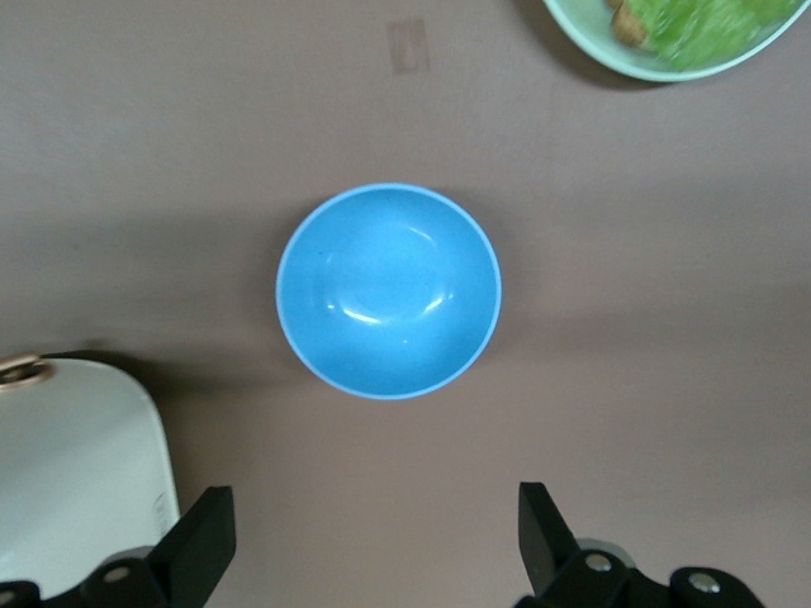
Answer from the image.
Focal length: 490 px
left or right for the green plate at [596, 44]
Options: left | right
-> right
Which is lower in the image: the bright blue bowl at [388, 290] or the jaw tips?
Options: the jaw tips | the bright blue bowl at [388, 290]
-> the jaw tips
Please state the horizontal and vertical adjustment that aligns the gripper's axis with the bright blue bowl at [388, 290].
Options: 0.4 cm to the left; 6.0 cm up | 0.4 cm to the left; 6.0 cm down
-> 0.4 cm to the left; 6.0 cm up
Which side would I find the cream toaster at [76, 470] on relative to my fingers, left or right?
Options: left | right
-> left
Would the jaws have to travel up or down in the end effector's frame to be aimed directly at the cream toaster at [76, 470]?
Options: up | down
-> down
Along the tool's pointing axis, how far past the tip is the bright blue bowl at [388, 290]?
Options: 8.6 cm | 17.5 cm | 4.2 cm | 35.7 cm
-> 17.5 cm
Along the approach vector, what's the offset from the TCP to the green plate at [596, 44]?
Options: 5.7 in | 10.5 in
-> 5.7 in
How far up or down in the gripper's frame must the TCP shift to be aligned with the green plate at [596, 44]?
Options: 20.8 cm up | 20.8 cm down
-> 20.8 cm up
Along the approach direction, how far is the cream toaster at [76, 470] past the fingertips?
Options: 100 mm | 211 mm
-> 100 mm
